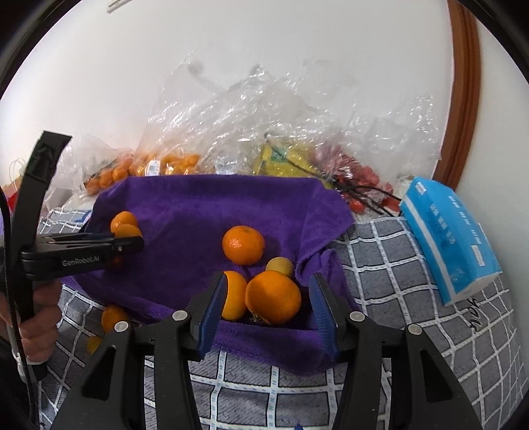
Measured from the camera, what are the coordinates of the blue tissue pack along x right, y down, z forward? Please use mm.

188, -25, 198

